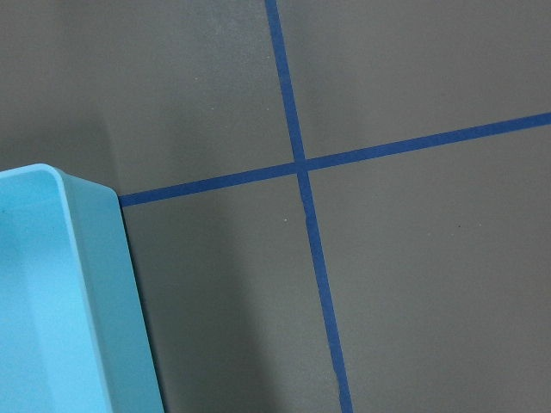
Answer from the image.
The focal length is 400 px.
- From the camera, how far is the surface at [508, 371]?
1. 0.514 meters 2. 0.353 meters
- 2
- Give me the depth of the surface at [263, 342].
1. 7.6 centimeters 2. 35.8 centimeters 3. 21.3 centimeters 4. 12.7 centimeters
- 2
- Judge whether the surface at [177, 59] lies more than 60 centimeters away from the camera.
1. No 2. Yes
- 1
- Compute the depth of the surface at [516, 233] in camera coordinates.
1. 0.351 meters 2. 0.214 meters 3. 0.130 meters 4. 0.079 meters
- 1
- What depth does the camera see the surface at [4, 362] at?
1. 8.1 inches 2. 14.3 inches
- 2
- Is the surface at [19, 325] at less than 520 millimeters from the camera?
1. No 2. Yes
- 2
